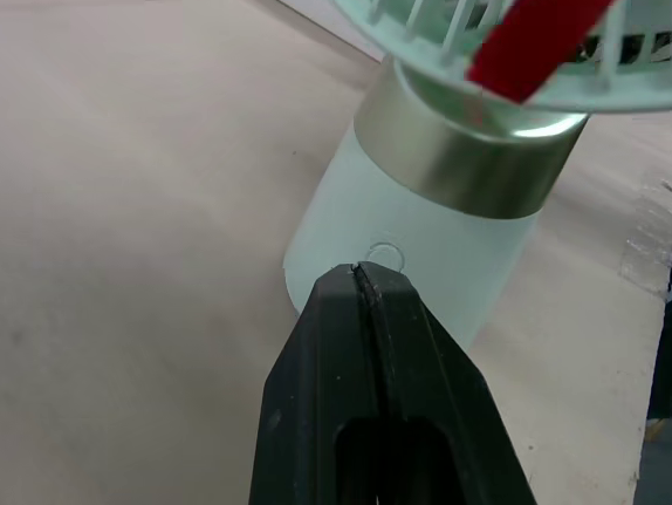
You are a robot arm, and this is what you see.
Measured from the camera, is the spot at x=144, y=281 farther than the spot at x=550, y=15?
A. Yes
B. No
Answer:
A
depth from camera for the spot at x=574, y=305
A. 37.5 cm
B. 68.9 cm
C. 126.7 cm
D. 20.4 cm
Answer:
D
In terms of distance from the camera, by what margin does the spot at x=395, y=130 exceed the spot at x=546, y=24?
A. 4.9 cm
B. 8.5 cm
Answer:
A
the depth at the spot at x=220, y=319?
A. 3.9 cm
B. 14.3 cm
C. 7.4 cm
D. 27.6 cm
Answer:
B
